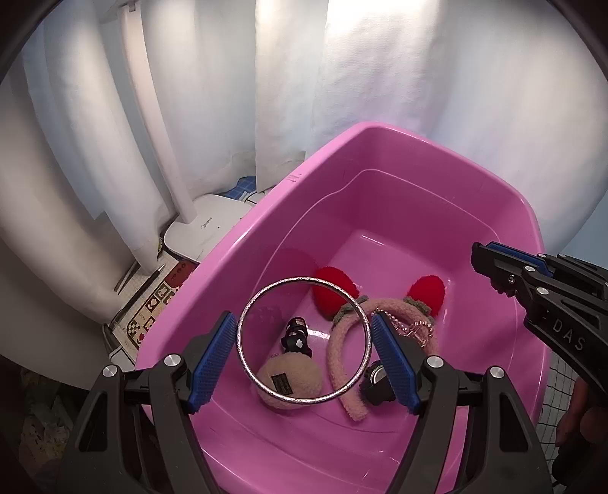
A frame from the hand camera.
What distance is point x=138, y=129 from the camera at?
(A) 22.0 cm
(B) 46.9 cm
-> (A) 22.0 cm
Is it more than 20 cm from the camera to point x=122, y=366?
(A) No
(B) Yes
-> (B) Yes
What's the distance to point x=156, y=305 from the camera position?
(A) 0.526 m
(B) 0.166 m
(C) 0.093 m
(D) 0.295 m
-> (D) 0.295 m
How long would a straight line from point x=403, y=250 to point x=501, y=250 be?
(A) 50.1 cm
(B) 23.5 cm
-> (B) 23.5 cm
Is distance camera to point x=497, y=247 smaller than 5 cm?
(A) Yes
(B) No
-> (B) No
